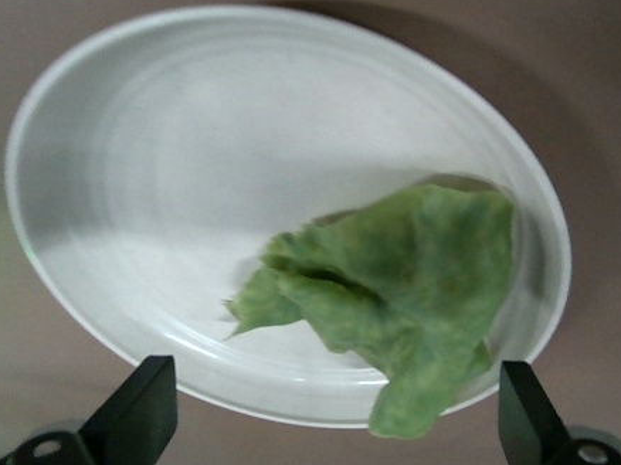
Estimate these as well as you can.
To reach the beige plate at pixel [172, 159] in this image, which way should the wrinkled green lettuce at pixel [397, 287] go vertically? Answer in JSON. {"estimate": "up"}
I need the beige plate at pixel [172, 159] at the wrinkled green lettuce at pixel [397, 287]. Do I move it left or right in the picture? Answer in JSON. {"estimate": "right"}
